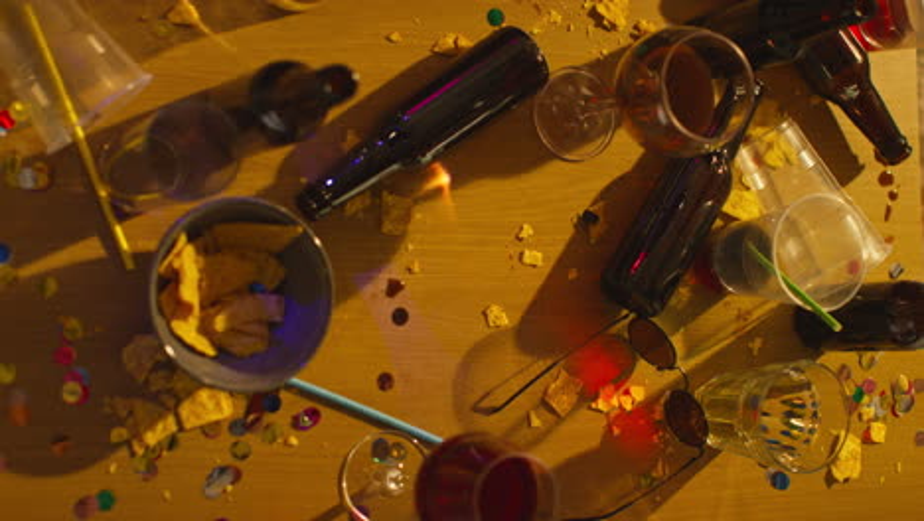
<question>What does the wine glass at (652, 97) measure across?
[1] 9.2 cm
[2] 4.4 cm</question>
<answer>1</answer>
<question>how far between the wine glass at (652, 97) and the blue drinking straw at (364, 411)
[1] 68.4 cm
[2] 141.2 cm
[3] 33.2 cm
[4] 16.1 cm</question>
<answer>3</answer>
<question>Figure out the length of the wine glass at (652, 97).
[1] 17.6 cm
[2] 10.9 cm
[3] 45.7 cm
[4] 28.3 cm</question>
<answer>1</answer>
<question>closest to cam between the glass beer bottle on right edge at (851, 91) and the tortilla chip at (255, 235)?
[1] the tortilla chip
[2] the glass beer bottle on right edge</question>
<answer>1</answer>
